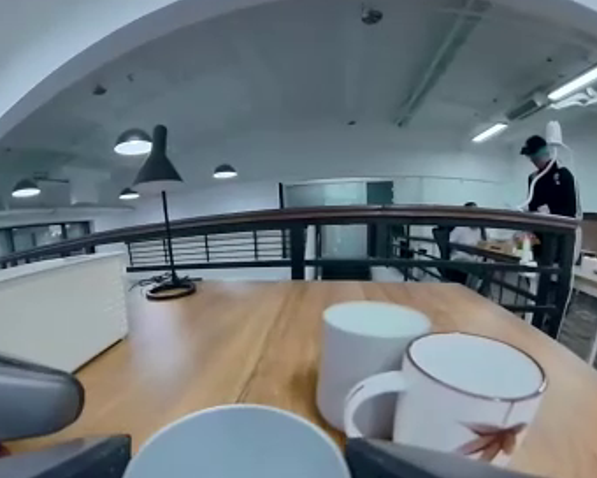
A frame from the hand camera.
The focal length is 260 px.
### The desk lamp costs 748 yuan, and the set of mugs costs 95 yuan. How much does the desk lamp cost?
The desk lamp costs 748 yuan.

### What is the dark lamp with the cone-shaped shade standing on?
The dark lamp is standing on the table.

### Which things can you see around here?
I can see three cups, a dark lamp, a white box-like object, a table, a railing, hanging ceiling lights and a person in a dark cap.

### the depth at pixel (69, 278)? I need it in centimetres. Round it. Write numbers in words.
Twenty-four centimetres

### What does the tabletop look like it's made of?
Wood

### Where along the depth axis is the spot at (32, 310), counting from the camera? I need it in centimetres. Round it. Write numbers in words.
Eighteen centimetres

